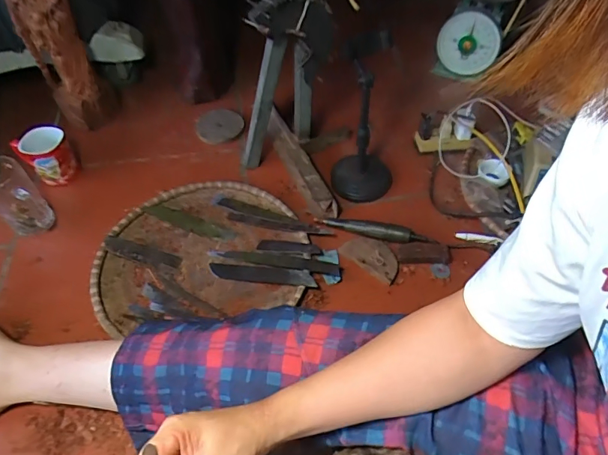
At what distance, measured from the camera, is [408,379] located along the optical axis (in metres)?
0.38

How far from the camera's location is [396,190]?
0.81 m

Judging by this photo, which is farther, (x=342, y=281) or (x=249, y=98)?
(x=249, y=98)

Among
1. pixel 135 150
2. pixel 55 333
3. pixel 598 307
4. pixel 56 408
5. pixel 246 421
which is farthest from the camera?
pixel 135 150

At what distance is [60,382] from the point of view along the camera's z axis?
0.55 m

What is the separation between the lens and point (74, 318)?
671 mm

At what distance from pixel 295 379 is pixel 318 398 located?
6.7cm

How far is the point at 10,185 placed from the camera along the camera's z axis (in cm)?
71.6

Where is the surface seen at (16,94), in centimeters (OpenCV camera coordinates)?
(-64.7, -29.9, 98.6)

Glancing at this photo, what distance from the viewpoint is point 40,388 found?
559 millimetres

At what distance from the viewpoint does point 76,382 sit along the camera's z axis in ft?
1.80

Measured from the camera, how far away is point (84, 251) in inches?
29.75

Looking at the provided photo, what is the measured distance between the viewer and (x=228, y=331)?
478 millimetres

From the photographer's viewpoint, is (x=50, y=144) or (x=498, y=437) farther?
(x=50, y=144)

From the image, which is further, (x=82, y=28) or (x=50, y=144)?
(x=82, y=28)

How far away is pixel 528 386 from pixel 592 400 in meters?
0.05

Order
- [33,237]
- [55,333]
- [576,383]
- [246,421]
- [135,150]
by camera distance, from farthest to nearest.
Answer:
[135,150]
[33,237]
[55,333]
[576,383]
[246,421]

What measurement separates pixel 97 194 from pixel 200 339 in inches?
20.21

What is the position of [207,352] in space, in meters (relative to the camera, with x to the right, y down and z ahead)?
(-0.105, 0.136, 0.477)

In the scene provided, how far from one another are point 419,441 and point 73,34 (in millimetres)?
873

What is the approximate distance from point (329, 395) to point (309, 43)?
0.52 meters

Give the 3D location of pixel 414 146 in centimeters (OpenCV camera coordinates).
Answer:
(21.9, -16.2, 87.3)

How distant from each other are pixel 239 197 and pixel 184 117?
0.864ft
